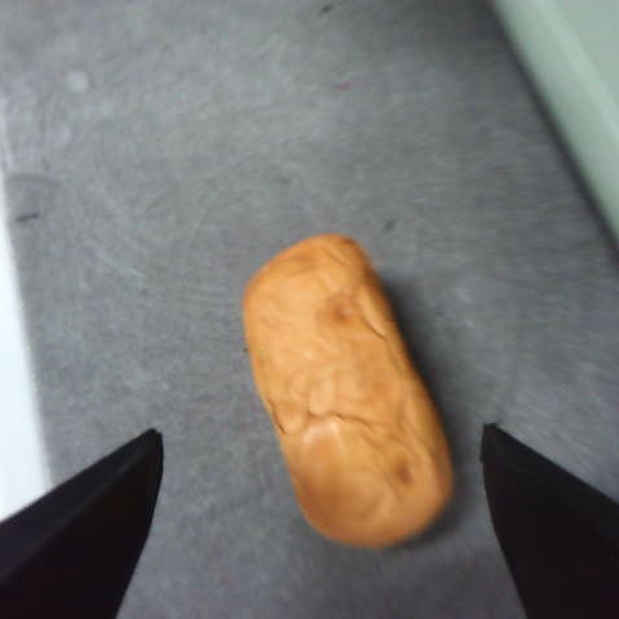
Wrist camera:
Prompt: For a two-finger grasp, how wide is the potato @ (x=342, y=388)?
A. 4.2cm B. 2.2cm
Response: A. 4.2cm

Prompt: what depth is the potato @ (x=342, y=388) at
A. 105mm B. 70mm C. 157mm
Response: C. 157mm

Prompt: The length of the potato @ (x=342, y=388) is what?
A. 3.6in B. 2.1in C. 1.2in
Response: A. 3.6in

